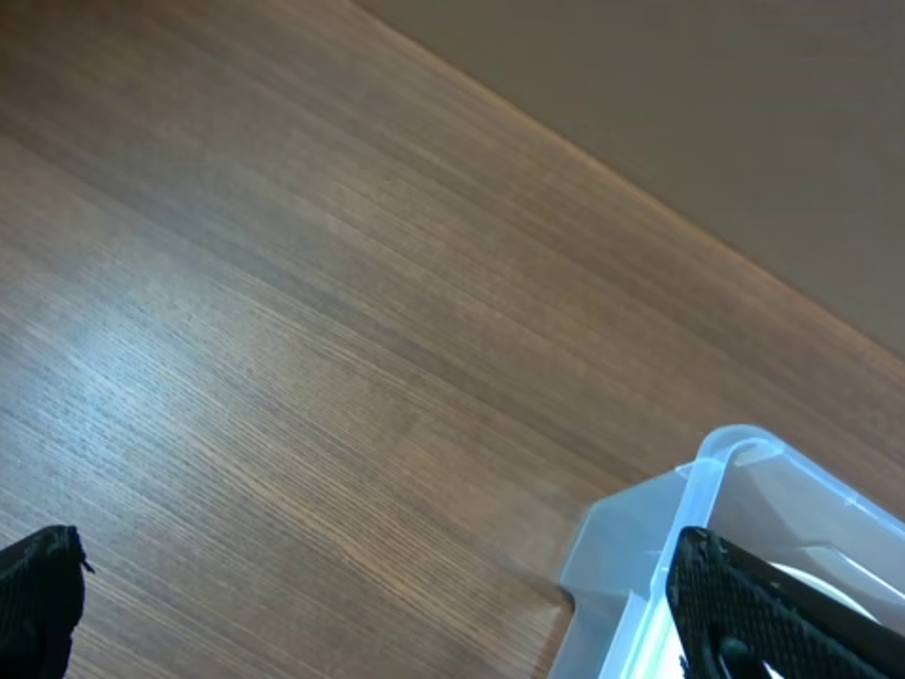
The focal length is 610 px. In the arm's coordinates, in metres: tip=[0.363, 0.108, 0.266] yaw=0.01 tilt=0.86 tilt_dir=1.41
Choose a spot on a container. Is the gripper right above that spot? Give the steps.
Container: pixel (749, 491)
Going straight down, the gripper lands at: (279, 577)
Offset right in the picture ≈ 0.224 m
Offset up in the picture ≈ 0.042 m
Picture right, in the arm's axes = (cos(yaw), sin(yaw)) = (cos(0.01), sin(0.01)) = (1.000, 0.010)
Picture up, in the arm's axes = (-sin(yaw), cos(yaw)) = (-0.010, 1.000)
Move = offset right × picture right + offset up × picture up = 0.224 × (1.000, 0.010) + 0.042 × (-0.010, 1.000) = (0.224, 0.044) m
Target = tip + move = (0.363, 0.108) + (0.224, 0.044) = (0.587, 0.152) m
Length of the move = √(0.224² + 0.044²) = 0.228 m
Lined up (within 0.02 m)? 0.228 ≥ 0.02, so no
